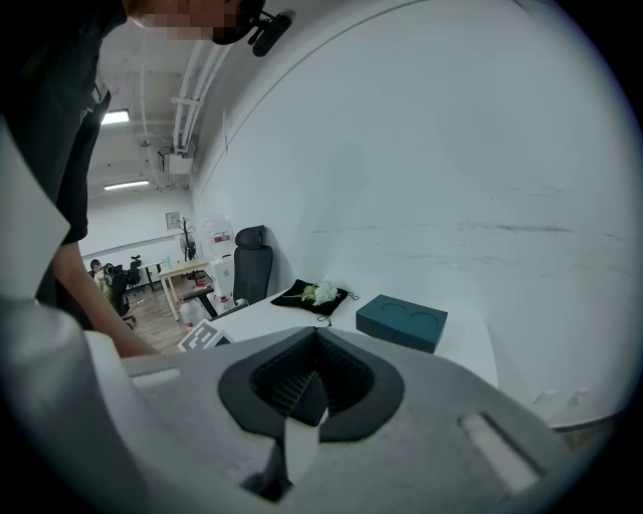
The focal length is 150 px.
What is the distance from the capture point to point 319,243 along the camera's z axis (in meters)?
0.759

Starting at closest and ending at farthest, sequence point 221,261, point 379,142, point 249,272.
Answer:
point 379,142 → point 249,272 → point 221,261

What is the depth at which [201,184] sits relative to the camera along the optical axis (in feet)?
7.769

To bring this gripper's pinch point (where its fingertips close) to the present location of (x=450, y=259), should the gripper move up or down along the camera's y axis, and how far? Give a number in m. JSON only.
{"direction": "up", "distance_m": 0.037}

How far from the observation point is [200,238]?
3252mm

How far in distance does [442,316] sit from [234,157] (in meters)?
1.848

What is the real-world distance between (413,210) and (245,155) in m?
1.321

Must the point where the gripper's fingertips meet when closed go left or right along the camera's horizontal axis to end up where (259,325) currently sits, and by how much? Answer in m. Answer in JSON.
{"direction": "left", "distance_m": 0.221}

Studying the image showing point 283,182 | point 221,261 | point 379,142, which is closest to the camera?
point 379,142

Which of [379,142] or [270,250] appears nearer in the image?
[379,142]

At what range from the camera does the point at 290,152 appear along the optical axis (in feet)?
2.459

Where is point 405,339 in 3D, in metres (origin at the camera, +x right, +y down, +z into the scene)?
(0.221, 0.218, 0.328)

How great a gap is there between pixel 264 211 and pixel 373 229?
2.572ft

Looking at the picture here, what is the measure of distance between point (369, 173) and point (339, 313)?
55.5 cm

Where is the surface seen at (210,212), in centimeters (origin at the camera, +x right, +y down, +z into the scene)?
(-174.9, -68.2, 211.3)

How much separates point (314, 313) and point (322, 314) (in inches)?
1.24

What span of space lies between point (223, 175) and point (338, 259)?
1.716 metres

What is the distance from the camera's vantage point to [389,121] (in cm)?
41.1

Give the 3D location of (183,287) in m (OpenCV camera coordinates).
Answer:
(-3.382, 0.830, 3.018)

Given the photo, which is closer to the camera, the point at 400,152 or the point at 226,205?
the point at 400,152

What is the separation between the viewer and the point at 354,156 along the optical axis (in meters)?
0.539

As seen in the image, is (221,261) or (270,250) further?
(221,261)

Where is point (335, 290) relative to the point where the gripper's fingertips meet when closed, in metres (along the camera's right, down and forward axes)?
(0.079, 0.107, 0.554)

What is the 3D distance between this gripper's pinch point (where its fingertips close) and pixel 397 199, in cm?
52.9

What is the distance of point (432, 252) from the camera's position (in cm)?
43.9

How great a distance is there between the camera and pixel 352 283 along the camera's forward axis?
0.683 meters

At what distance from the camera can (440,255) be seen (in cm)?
42.2
